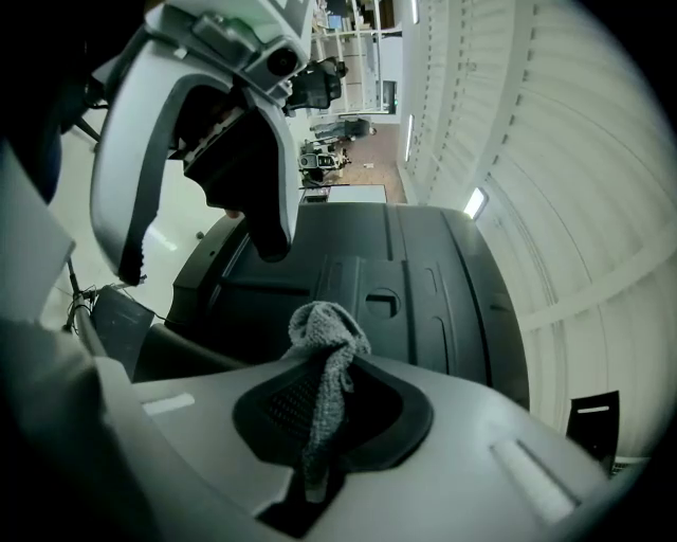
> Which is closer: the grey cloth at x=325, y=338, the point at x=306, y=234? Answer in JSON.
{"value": "grey cloth at x=325, y=338"}
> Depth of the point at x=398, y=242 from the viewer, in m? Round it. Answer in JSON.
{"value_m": 0.29}
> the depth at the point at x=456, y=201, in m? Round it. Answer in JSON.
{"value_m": 2.09}
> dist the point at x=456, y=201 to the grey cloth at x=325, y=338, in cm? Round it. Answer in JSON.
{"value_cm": 296}
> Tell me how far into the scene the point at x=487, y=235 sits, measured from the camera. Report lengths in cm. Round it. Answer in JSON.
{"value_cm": 150}
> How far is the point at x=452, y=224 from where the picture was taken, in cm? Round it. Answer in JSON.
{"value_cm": 32}
